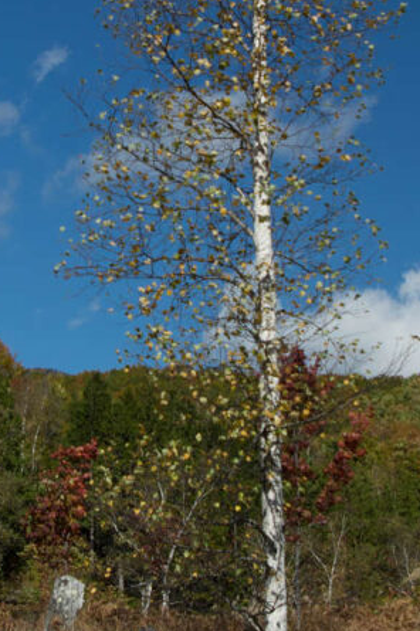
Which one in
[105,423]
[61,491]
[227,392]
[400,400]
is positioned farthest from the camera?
[400,400]

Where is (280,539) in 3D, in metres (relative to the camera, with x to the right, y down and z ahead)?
(0.68, 2.23, 8.77)

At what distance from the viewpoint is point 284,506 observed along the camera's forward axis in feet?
29.1

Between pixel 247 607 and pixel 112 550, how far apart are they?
4364cm

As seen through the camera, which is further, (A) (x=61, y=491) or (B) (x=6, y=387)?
(B) (x=6, y=387)

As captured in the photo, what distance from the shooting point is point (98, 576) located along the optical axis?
552 inches

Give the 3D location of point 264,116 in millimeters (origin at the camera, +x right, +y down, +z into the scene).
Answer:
(595, -2196, 9197)

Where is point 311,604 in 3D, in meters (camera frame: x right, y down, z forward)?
(1.35, 3.94, 12.11)

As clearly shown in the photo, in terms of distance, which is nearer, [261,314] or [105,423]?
[261,314]

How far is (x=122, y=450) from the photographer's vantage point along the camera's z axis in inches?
391

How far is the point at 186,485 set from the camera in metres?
8.66

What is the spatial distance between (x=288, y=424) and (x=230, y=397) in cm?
63

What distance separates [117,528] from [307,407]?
8.37 ft

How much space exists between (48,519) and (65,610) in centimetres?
2860

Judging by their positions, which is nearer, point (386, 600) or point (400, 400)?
point (386, 600)

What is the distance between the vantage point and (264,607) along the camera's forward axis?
871cm

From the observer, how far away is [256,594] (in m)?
8.93

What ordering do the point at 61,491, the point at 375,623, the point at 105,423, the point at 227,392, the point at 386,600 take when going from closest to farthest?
the point at 227,392 < the point at 375,623 < the point at 386,600 < the point at 61,491 < the point at 105,423

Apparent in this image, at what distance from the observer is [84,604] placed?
52.1 feet

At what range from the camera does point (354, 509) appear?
6184 centimetres

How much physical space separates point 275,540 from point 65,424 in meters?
64.0

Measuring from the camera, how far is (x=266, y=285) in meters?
8.92

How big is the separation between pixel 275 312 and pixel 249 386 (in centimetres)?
91
